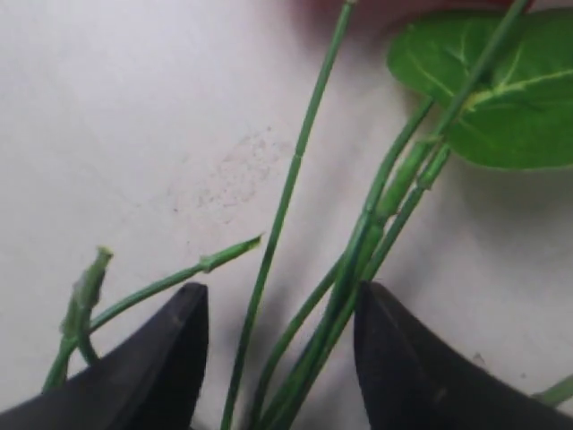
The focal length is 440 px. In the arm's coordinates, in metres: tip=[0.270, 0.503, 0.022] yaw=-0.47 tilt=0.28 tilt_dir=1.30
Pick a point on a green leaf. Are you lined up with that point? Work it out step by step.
Green leaf: pixel (488, 90)
Where the gripper would land: (286, 284)
Offset right in the picture ≈ 0.049 m
Offset up in the picture ≈ 0.060 m
Picture right, in the arm's axes = (cos(yaw), sin(yaw)) = (cos(-0.47), sin(-0.47)) = (0.892, -0.453)
Picture up, in the arm's axes = (-sin(yaw), cos(yaw)) = (0.453, 0.892)
Move = offset right × picture right + offset up × picture up = 0.049 × (0.892, -0.453) + 0.060 × (0.453, 0.892) = (0.071, 0.031) m
Target = tip + move = (0.270, 0.503) + (0.071, 0.031) = (0.341, 0.534) m
Distance to move = √(0.071² + 0.031²) = 0.077 m
Lined up (within 0.02 m)? 0.077 ≥ 0.02, so no
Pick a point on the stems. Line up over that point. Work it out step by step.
Stems: pixel (359, 259)
Where the gripper would land: (286, 284)
Offset right in the picture ≈ 0.023 m
Offset up in the picture ≈ 0.010 m
Picture right, in the arm's axes = (cos(yaw), sin(yaw)) = (cos(-0.47), sin(-0.47)) = (0.892, -0.453)
Picture up, in the arm's axes = (-sin(yaw), cos(yaw)) = (0.453, 0.892)
Move = offset right × picture right + offset up × picture up = 0.023 × (0.892, -0.453) + 0.010 × (0.453, 0.892) = (0.025, -0.001) m
Target = tip + move = (0.270, 0.503) + (0.025, -0.001) = (0.295, 0.502) m
Distance to move = √(0.025² + (-0.001)²) = 0.025 m
Already lined up (within 0.02 m)? 0.025 ≥ 0.02, so no
